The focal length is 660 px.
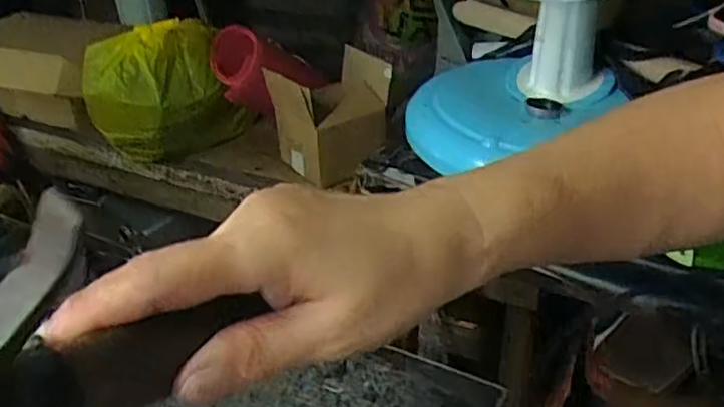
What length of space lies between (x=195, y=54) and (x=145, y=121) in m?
0.156

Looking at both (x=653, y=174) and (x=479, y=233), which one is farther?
(x=653, y=174)

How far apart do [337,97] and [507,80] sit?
324 mm

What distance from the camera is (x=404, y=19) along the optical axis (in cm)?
217.5

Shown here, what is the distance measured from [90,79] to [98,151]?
0.231m

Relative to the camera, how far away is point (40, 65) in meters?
1.153

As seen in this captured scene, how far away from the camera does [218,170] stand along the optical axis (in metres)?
1.156

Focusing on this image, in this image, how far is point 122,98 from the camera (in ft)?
3.461

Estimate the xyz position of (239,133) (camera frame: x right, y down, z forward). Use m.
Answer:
(-0.220, -0.125, 1.174)

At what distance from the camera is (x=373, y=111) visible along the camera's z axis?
40.18 inches

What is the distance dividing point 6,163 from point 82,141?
14.9 cm

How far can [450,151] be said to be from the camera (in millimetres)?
698

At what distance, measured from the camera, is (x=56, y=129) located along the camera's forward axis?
1274 mm

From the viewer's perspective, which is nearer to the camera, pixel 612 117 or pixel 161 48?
pixel 612 117

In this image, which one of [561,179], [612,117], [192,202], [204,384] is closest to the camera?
[204,384]

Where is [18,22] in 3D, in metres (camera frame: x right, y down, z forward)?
(-0.661, -0.349, 1.262)

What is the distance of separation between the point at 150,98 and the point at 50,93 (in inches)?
9.70

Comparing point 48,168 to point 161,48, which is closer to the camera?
point 161,48

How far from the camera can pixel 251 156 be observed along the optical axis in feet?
3.735

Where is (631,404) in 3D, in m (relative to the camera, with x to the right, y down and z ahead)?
(0.374, 0.279, 0.911)

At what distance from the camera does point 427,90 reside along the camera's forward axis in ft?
2.594

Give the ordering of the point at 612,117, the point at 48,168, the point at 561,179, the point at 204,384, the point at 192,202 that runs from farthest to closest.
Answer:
the point at 48,168 > the point at 192,202 > the point at 612,117 > the point at 561,179 > the point at 204,384

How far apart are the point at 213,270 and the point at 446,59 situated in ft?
5.473
